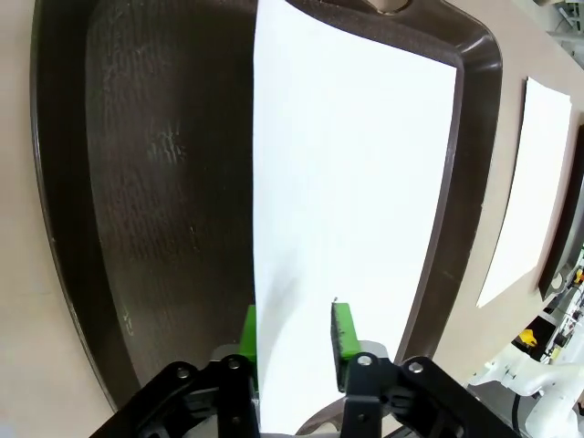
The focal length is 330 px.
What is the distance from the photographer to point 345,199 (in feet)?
0.65

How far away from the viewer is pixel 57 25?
8.4 centimetres

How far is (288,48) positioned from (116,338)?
174mm

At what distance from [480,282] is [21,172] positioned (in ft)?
1.47

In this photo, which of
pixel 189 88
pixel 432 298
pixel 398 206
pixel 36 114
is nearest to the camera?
pixel 36 114

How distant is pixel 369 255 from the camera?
0.23 metres

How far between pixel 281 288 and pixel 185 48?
14.0 centimetres

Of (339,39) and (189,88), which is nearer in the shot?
(189,88)

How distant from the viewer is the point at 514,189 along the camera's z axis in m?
0.32

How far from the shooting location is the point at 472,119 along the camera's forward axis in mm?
222

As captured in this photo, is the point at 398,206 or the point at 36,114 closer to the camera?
the point at 36,114

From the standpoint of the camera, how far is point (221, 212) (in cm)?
16.4

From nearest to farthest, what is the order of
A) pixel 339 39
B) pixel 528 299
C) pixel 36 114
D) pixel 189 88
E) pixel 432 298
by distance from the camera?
pixel 36 114, pixel 189 88, pixel 339 39, pixel 432 298, pixel 528 299

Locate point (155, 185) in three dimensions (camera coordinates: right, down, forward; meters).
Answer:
(-0.062, -0.016, 0.141)

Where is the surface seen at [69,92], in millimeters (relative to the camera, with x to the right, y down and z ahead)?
(-87, -51, 103)

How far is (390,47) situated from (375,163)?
0.07 m

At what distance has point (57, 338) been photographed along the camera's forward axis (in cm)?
14.5

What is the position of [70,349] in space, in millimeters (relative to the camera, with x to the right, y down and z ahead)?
(-127, 74, 150)

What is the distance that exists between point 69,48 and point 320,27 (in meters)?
0.12

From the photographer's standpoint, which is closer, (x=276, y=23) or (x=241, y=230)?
(x=276, y=23)

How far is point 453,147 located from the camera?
0.23 metres

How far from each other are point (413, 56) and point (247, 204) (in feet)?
0.46

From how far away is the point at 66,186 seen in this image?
112mm
